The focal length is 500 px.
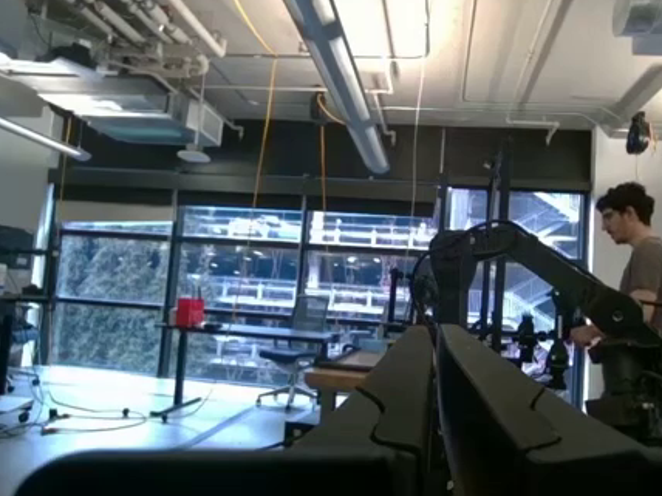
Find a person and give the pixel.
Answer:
(644, 294)

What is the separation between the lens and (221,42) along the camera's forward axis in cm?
400.1

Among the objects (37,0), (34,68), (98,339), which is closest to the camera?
(37,0)

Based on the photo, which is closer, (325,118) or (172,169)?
(325,118)

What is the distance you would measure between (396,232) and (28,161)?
377.9 centimetres

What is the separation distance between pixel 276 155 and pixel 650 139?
3385 mm

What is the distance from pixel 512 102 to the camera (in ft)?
13.392

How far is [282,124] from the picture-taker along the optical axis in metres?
5.206

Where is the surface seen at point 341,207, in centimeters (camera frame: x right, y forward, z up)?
(11.0, 488.8, 38.7)

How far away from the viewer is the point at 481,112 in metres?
4.302

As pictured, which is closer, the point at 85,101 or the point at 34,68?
the point at 34,68

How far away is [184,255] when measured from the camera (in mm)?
5271

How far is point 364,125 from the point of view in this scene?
155.55 inches

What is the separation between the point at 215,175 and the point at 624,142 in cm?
385.2

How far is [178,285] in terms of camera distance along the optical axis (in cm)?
523.2

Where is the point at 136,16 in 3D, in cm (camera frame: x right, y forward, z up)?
(-132.8, 367.7, 160.5)

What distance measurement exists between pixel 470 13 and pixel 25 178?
15.014 feet

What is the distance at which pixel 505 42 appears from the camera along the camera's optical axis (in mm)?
3352
